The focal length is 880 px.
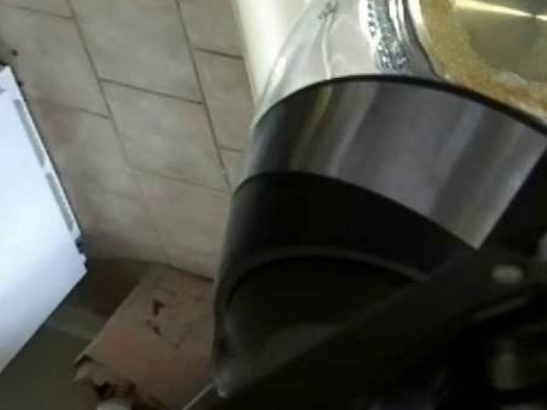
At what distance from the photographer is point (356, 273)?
226 mm

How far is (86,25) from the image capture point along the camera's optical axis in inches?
86.11

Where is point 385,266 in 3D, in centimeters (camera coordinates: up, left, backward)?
(-1.6, -2.8, -22.1)

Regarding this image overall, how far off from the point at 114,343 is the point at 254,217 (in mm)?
2430

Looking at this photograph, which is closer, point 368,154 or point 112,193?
point 368,154

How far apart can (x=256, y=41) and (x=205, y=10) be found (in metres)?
1.46

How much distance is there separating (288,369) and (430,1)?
0.30 meters

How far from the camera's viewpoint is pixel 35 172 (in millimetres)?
2593

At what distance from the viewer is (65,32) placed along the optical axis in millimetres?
2248

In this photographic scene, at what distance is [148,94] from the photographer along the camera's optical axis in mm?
2264

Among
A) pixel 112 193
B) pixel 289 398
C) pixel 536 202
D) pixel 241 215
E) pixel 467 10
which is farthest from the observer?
pixel 112 193

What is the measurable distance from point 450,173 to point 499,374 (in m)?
0.11

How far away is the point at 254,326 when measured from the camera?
0.839ft

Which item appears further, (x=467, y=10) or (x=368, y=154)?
(x=467, y=10)

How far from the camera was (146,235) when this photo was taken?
2.74 metres

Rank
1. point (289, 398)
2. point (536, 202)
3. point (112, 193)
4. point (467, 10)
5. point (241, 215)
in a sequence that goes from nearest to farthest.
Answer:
point (289, 398)
point (536, 202)
point (241, 215)
point (467, 10)
point (112, 193)

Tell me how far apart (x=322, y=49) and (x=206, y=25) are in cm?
175.7

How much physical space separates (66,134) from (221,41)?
0.72m

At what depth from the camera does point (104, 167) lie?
8.451 ft

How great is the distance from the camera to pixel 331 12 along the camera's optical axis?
0.913 ft

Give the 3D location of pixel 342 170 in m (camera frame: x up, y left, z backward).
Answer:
(0.009, -0.018, -0.236)

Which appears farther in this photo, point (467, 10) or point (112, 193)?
point (112, 193)

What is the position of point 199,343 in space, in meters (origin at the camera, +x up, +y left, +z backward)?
(-0.380, 0.191, -2.594)
